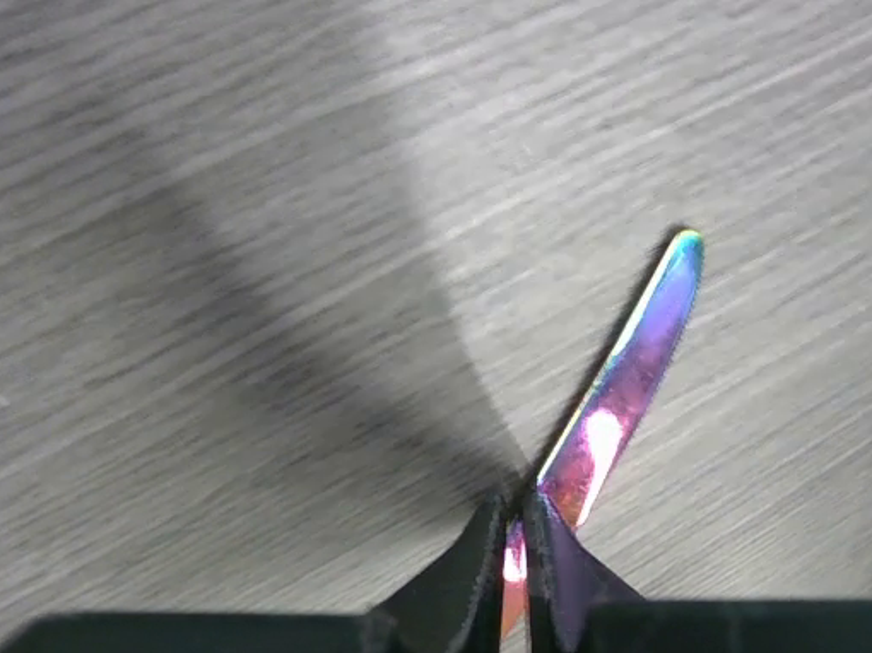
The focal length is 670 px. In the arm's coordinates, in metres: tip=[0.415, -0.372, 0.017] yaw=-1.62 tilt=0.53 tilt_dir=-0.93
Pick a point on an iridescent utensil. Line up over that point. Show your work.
Iridescent utensil: at (600, 428)
Going straight down, the gripper lands at: (515, 494)
Gap right in the picture ≈ 0.019 m
Gap up in the picture ≈ 0.014 m
Picture right, in the arm's axes = (cos(yaw), sin(yaw)) = (cos(-1.62), sin(-1.62)) = (-0.049, -0.999)
Picture up, in the arm's axes = (-sin(yaw), cos(yaw)) = (0.999, -0.049)
Move = gap right × picture right + gap up × picture up = 0.019 × (-0.049, -0.999) + 0.014 × (0.999, -0.049) = (0.013, -0.020) m
Target = tip + move = (0.415, -0.372) + (0.013, -0.020) = (0.428, -0.392) m
Length of the move = √(0.013² + (-0.020)²) = 0.024 m
Lined up to begin with (within 0.02 m)? 0.024 ≥ 0.02, so no
